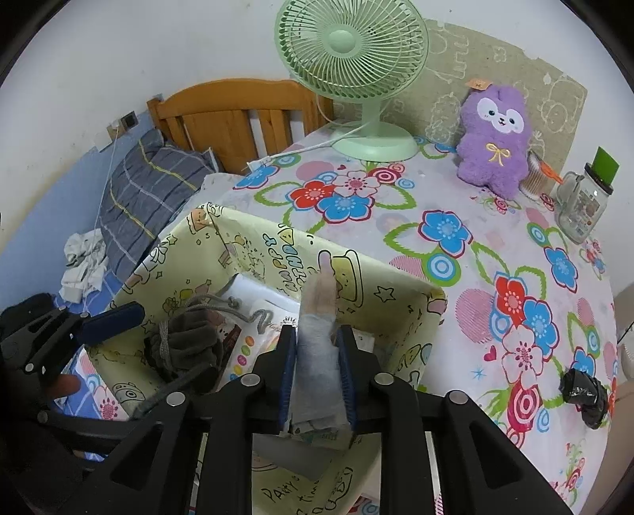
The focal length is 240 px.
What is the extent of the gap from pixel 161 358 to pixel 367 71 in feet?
1.27

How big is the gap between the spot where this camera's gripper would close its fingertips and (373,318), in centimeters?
5.7

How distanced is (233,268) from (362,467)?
20.9 centimetres

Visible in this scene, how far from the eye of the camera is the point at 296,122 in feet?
1.94

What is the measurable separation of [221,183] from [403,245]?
1.520ft

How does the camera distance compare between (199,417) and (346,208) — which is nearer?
(199,417)

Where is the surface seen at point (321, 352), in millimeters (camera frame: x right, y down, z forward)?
(3, 37, 107)

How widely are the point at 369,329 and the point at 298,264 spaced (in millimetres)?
75

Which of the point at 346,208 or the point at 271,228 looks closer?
the point at 271,228

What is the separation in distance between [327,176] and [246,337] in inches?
10.68

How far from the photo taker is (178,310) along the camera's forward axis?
188 mm

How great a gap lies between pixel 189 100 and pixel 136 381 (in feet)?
3.18

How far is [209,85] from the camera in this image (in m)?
0.57

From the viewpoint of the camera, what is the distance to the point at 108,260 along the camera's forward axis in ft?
2.27

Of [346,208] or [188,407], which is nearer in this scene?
[188,407]

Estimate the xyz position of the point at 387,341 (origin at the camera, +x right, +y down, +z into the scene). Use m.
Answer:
(0.056, 0.054, 0.177)

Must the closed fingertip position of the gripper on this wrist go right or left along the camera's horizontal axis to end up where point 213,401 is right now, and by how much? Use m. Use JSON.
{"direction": "left", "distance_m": 0.035}

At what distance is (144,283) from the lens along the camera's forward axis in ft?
0.51

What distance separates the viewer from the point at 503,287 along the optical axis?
0.22m

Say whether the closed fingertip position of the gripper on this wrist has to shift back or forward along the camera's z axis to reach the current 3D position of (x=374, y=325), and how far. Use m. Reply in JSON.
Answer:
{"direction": "forward", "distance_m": 0.046}

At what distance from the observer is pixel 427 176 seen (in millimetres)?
353

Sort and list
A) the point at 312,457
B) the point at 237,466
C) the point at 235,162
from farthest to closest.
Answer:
the point at 235,162
the point at 312,457
the point at 237,466

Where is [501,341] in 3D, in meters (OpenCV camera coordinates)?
(0.190, 0.072, 0.188)

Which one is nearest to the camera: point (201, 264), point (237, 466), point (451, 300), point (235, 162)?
point (237, 466)

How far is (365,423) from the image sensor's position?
0.07 m

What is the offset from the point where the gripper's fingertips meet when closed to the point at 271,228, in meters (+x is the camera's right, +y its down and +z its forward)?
(-0.030, -0.065, 0.033)

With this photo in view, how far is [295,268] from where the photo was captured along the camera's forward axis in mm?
177
